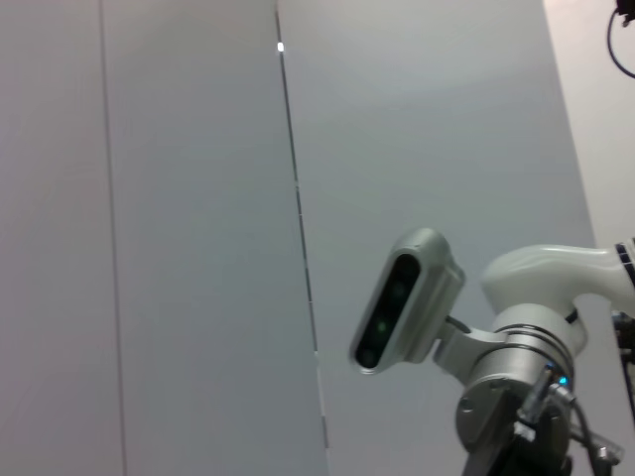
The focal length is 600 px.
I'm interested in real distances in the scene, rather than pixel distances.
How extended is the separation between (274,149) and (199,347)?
0.348 meters

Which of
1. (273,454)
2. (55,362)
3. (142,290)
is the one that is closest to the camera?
(55,362)

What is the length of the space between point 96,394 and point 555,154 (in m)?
0.640

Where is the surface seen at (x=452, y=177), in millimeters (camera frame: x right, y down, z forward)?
(203, -91, 866)

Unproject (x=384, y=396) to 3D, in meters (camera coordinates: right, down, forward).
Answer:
(0.105, 0.222, 0.865)

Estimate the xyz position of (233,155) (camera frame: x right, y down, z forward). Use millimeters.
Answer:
(-104, -116, 816)

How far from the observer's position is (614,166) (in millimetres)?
2033

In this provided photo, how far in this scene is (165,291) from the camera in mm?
658

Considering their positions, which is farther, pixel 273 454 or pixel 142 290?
pixel 273 454

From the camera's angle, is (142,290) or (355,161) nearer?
(142,290)

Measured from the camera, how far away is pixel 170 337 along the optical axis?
65.4 cm

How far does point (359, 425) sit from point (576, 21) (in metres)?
1.842

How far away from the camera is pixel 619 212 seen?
2.009m

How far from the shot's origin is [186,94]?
75.0 cm

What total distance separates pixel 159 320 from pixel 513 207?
0.492 m

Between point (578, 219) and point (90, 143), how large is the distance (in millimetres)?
604

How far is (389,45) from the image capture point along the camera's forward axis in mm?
925

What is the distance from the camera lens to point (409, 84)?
907mm

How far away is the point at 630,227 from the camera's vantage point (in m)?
1.992

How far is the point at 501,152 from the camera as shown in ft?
2.775

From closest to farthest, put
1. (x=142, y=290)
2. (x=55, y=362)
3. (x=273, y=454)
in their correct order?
1. (x=55, y=362)
2. (x=142, y=290)
3. (x=273, y=454)

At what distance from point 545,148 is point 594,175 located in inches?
54.56
